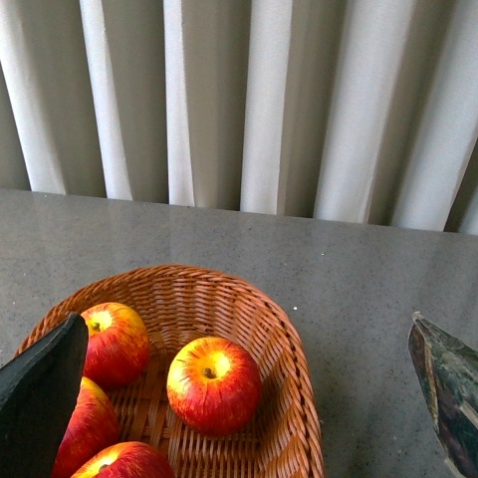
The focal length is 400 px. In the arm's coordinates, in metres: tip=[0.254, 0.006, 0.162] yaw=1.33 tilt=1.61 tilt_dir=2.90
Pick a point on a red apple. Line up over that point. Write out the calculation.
Red apple: pixel (214, 383)
Spot straight below the gripper: below the picture
Gap right in the picture: about 0.001 m
Gap up in the picture: about 0.124 m
Picture right, in the arm's axes = (cos(yaw), sin(yaw)) = (cos(1.33), sin(1.33)) = (0.238, 0.971)
Picture up, in the arm's axes = (-sin(yaw), cos(yaw)) = (-0.971, 0.238)
Move = gap right * picture right + gap up * picture up = 0.001 * (0.238, 0.971) + 0.124 * (-0.971, 0.238) = (-0.120, 0.030) m
Goal = tip + move = (0.254, 0.006) + (-0.120, 0.030) = (0.134, 0.036) m
Length of the move = sqrt((-0.120)^2 + 0.030^2) = 0.124 m
Lined up to begin with (within 0.02 m)? 0.124 >= 0.02, so no
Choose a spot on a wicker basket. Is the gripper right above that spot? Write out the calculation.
Wicker basket: pixel (185, 303)
Spot straight below the gripper: below the picture
Gap right in the picture: about -0.026 m
Gap up in the picture: about 0.262 m
Picture right, in the arm's axes = (cos(yaw), sin(yaw)) = (cos(1.33), sin(1.33)) = (0.238, 0.971)
Picture up, in the arm's axes = (-sin(yaw), cos(yaw)) = (-0.971, 0.238)
Move = gap right * picture right + gap up * picture up = -0.026 * (0.238, 0.971) + 0.262 * (-0.971, 0.238) = (-0.261, 0.037) m
Goal = tip + move = (0.254, 0.006) + (-0.261, 0.037) = (-0.007, 0.043) m
Length of the move = sqrt((-0.261)^2 + 0.037^2) = 0.264 m
Lined up (within 0.02 m)? 0.264 >= 0.02, so no
